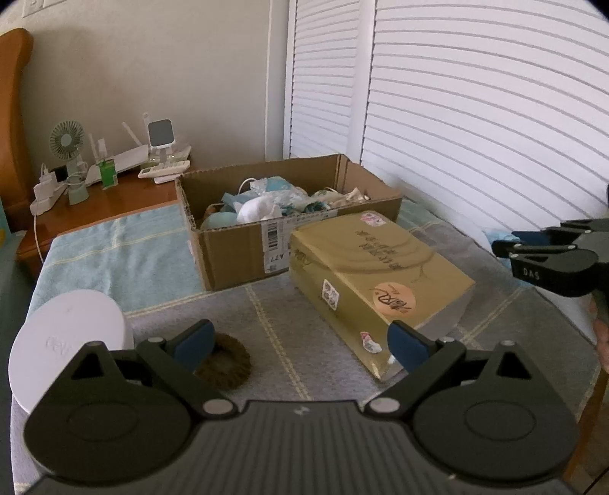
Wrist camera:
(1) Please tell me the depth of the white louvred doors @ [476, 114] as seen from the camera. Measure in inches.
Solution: approximately 11.9 inches
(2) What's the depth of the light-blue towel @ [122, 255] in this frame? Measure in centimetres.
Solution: approximately 29.4 centimetres
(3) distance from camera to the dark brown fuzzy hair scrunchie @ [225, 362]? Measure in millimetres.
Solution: approximately 189 millimetres
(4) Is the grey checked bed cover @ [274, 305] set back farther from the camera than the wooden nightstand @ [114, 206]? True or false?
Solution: false
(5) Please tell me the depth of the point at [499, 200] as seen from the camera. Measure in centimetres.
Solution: approximately 31.3 centimetres
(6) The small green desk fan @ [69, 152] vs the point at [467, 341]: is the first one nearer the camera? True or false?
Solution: false
